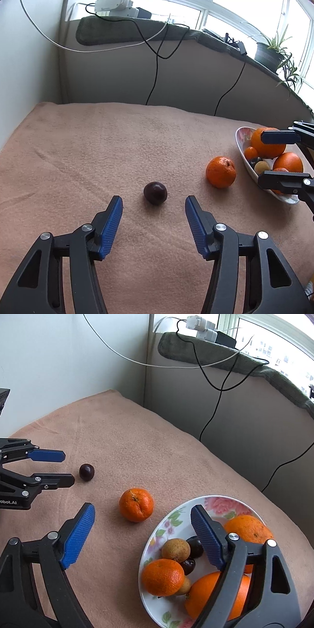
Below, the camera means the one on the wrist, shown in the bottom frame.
grip width for the loose mandarin @ 136,504 - 4cm.
